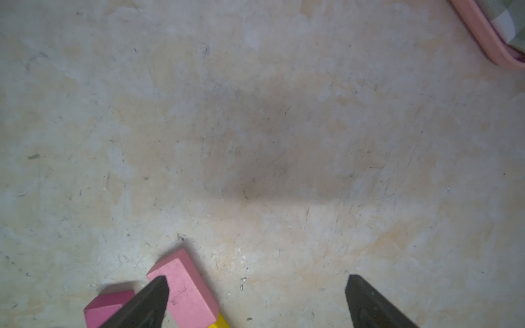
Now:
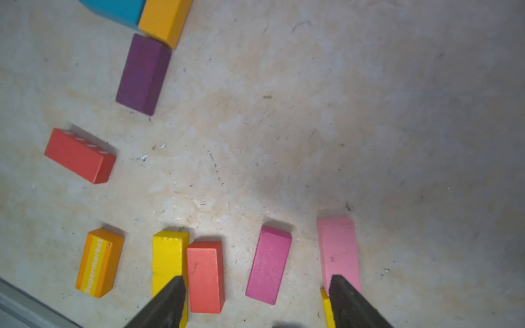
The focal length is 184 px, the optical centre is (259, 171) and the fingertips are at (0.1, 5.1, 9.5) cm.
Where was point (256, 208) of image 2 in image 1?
[82, 282]
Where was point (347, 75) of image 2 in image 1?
[117, 102]
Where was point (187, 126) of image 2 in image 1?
out of view
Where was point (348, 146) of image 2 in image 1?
[153, 177]
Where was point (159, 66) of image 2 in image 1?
out of view
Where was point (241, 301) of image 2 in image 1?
out of view
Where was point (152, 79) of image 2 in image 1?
out of view
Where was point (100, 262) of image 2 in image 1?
out of view
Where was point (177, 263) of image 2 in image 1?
out of view
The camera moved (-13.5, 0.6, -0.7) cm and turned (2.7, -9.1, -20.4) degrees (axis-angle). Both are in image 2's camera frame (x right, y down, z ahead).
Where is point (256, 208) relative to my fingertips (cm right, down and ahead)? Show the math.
Same point in image 1: (82, 282)
Lens distortion: small
Corrected for the turn = (82, 282) rotated by (-2.7, 9.1, 20.4) degrees = (104, 221)
Disparity in x = 104 - 256 = -152 px
Pixels from centre = 104 - 259 = -155 px
Depth = (focal length * move right - pixels from centre * move ahead) / disparity = (184 * (-13.5) - (-155) * (-0.7)) / (-152) = (-2484 - 108.5) / (-152) = -2592.5 / (-152) = 17.1 cm
Right of the camera ≈ -0.3 cm
Down from the camera ≈ 3.2 cm
Offset = (right, down, depth) - fingertips = (-0.3, 3.2, 17.1) - (0.1, 5.1, 9.5) = (-0.4, -1.9, 7.6) cm
Would the fingertips close on that exact spot? no
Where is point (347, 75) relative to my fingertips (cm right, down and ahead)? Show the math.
Same point in image 1: (117, 102)
Lens distortion: small
Corrected for the turn = (117, 102) rotated by (-2.7, 9.1, 20.4) degrees = (187, 82)
Disparity in x = 187 - 347 = -160 px
Pixels from centre = 187 - 259 = -72 px
Depth = (focal length * move right - pixels from centre * move ahead) / disparity = (184 * (-13.5) - (-72) * (-0.7)) / (-160) = (-2484 - 50.4) / (-160) = -2534.4 / (-160) = 15.8 cm
Right of the camera ≈ 7.5 cm
Down from the camera ≈ -7.7 cm
Offset = (right, down, depth) - fingertips = (7.5, -7.7, 15.8) - (0.1, 5.1, 9.5) = (7.4, -12.8, 6.3) cm
Would the fingertips close on that exact spot? no
